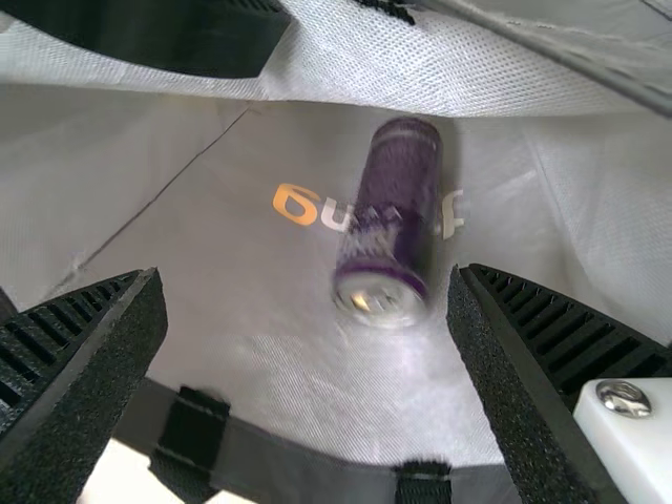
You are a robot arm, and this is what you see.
depth margin the spot at (147, 417) over the spot at (34, 449) - 11.8 cm
true distance the spot at (34, 449) to the spot at (301, 344) - 18.4 cm
the spot at (380, 381) distance to camera - 23.0 cm
depth separation the spot at (481, 45) to the spot at (301, 344) - 14.1 cm
the spot at (596, 375)/the spot at (257, 463) closer to camera - the spot at (596, 375)
